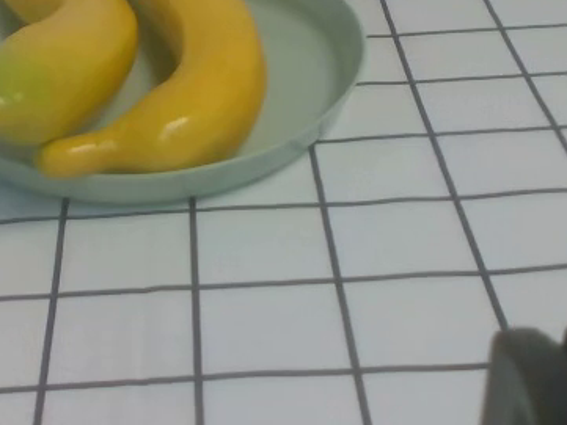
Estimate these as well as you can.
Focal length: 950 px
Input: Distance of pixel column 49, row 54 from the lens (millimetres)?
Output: 367 millimeters.
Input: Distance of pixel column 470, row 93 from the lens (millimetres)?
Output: 451 millimeters.
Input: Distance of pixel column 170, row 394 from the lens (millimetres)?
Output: 307 millimeters.
